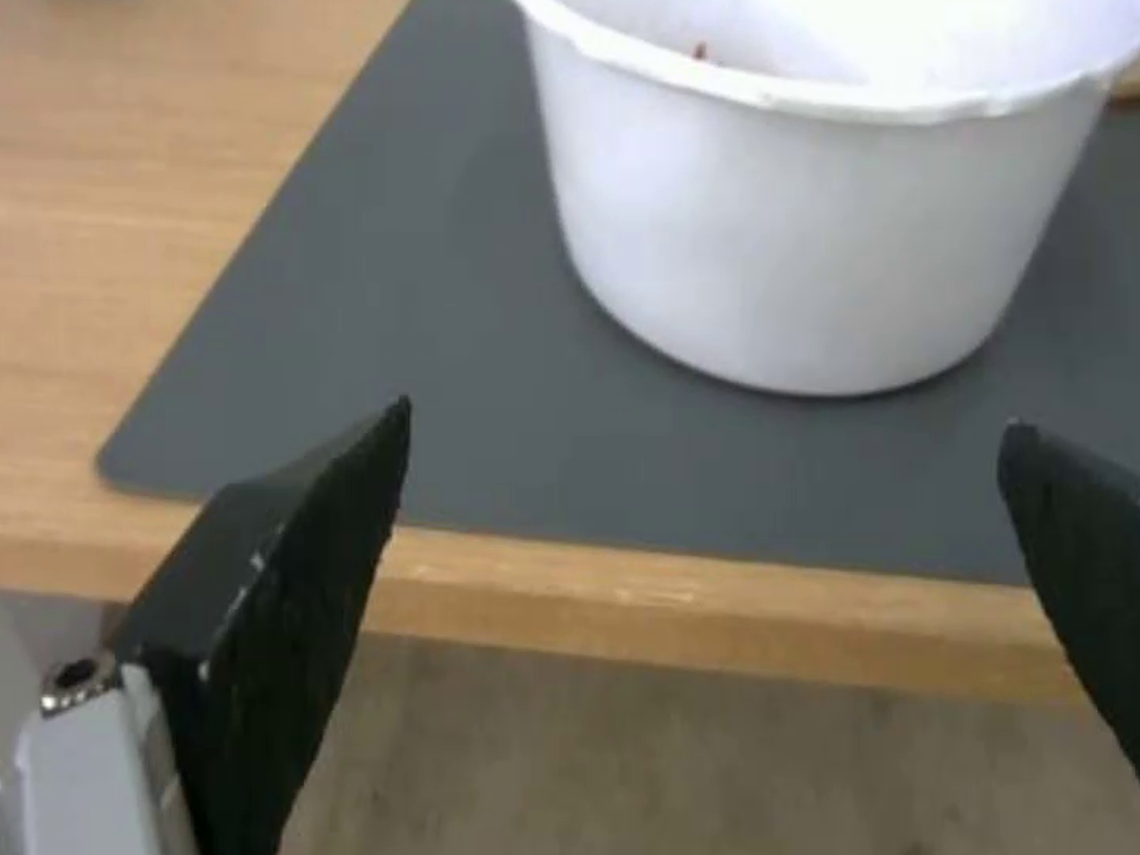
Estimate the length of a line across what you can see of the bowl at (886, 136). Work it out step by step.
Physical span ≈ 17.2 cm
Opposite edges: (545, 136), (1085, 136)
Span in pixels = 1085 − 545 = 540 px
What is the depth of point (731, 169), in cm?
21.2
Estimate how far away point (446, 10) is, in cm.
48.2
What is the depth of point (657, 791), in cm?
104.2
